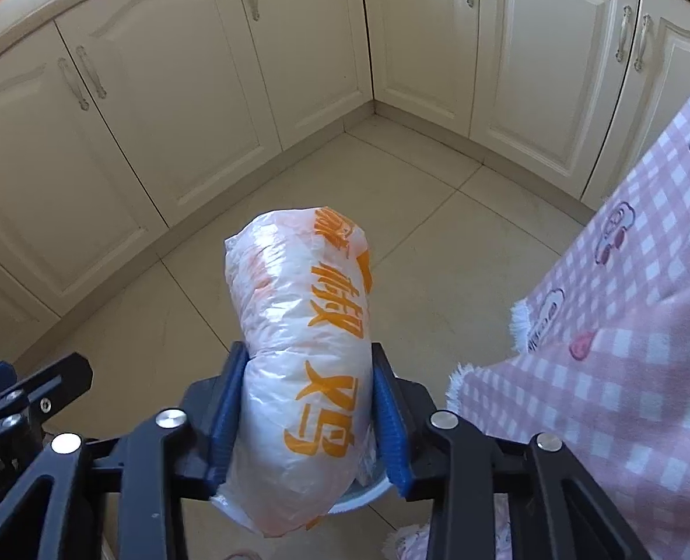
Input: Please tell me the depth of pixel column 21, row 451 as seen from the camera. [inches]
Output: 2.4in
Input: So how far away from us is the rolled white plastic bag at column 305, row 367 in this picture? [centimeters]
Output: 9.4cm
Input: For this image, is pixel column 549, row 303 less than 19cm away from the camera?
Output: no
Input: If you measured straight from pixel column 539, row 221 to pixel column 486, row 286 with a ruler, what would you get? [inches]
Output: 12.2in
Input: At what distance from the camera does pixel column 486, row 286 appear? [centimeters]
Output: 86.2cm
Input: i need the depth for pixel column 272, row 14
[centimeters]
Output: 74.7cm
